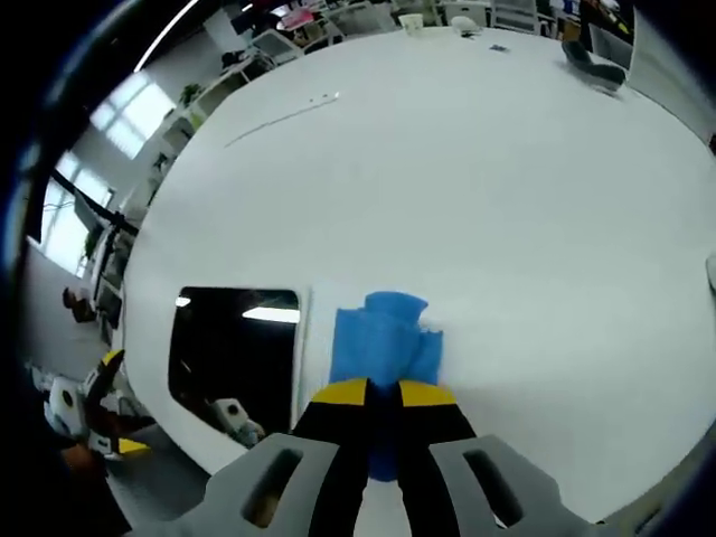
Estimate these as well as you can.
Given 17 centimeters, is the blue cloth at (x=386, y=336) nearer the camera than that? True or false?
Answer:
True
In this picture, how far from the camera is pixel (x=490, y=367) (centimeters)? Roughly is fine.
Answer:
Roughly 14 centimeters
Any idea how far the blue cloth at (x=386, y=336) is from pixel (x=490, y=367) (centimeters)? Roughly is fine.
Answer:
Roughly 9 centimeters
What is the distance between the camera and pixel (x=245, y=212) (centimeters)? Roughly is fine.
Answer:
Roughly 27 centimeters
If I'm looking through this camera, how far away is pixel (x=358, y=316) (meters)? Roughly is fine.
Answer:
Roughly 0.12 meters
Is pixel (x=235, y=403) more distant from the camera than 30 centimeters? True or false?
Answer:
False
